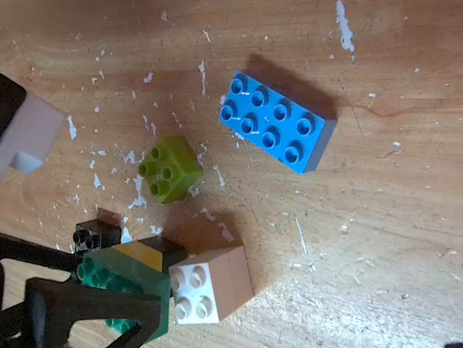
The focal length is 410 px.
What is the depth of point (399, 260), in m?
0.204
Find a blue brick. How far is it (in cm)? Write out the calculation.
Location: (268, 121)
Edges: (225, 100), (324, 150)
Size in the image = √((324 − 225)² + (150 − 100)²) = 111 px
Real size ≈ 6.4 cm
Distance from the camera = focal length × real size ÷ size in the image = 410 × 6.4 ÷ 111 = 23.6 cm
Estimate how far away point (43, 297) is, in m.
0.186
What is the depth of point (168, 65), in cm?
26.8
